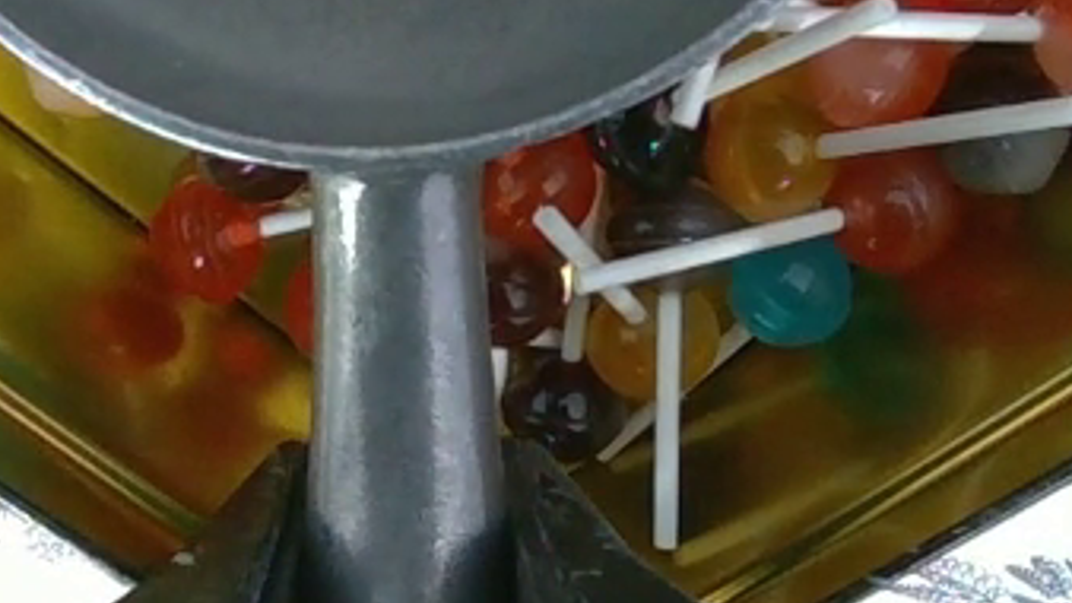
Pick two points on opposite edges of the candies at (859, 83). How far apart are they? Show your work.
Physical size ≈ 1.3 cm
Opposite edges: (811, 92), (945, 68)
Size in the image = √((945 − 811)² + (92 − 68)²) = 136 px
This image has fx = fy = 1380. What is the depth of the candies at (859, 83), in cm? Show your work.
Distance = focal length × physical size / size in the image = 1380 × 1.3 / 136 = 13.2 cm
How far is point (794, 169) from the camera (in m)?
0.145
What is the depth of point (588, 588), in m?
0.099
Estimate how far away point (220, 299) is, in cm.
17.2
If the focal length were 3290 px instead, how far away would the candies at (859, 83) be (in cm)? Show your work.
Distance = focal length × physical size / size in the image = 3290 × 1.3 / 136 = 31.4 cm
